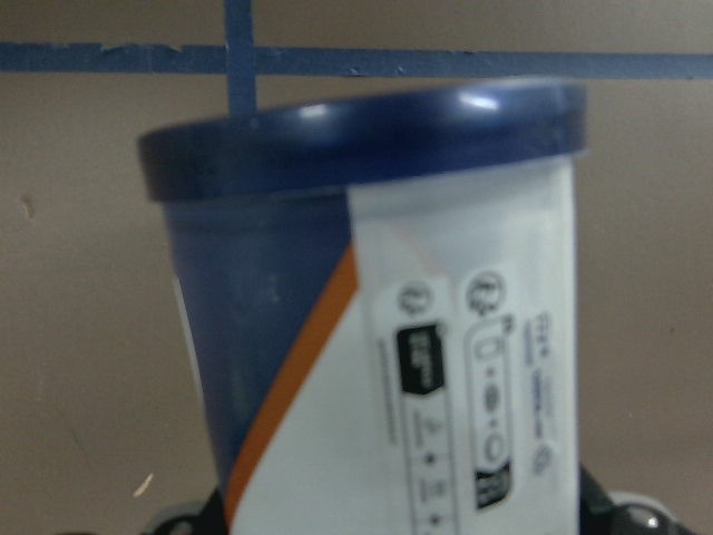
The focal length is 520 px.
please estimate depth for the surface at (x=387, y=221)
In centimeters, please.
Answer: 9.6 centimeters
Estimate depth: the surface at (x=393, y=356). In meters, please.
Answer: 0.093 meters
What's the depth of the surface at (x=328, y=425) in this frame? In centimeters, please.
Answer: 9.5 centimeters
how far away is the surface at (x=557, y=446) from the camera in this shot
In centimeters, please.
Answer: 12.1 centimeters
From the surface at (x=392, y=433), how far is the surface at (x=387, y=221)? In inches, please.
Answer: 1.5 inches
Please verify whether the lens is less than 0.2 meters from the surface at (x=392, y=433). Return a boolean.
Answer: true
